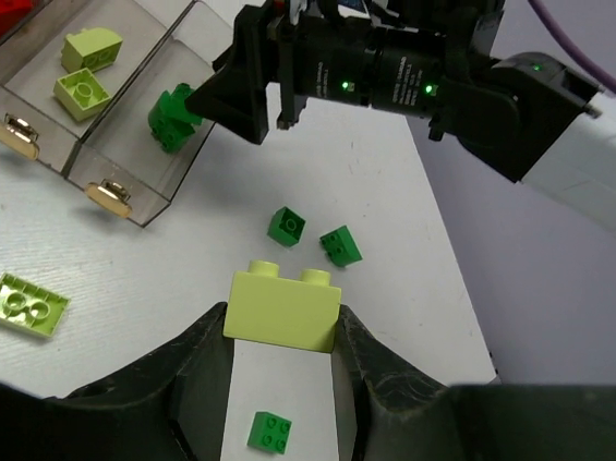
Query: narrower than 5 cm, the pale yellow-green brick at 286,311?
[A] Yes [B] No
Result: [A]
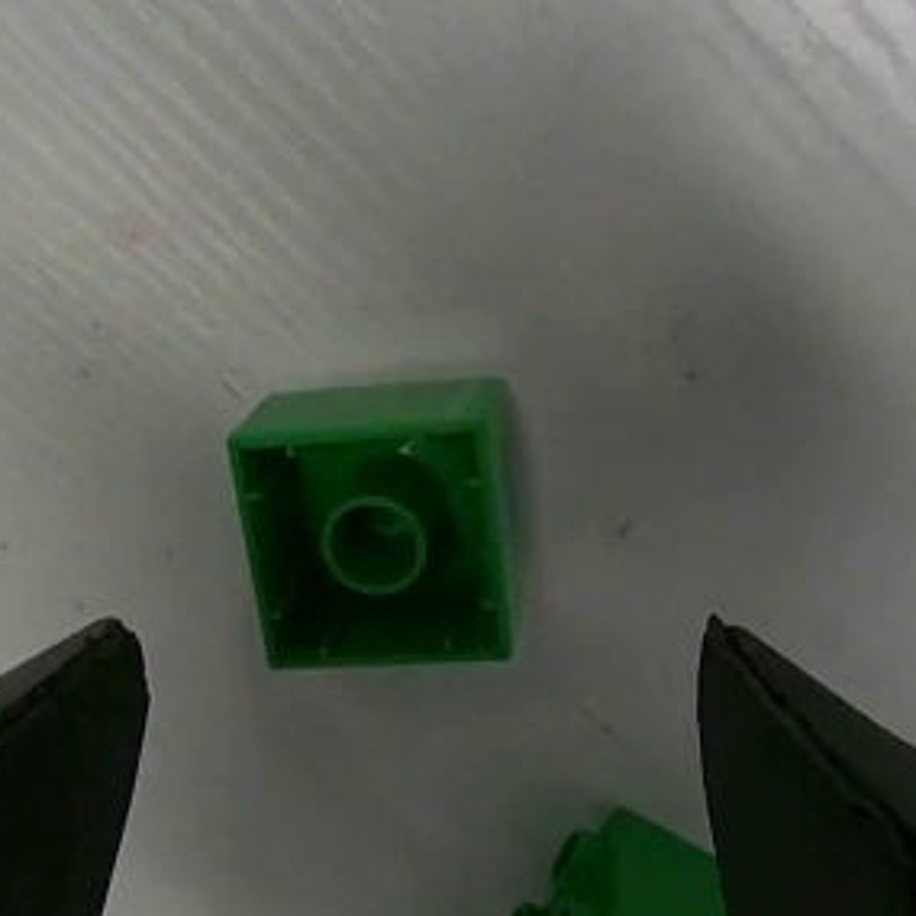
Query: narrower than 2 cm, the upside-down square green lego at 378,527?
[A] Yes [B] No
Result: [B]
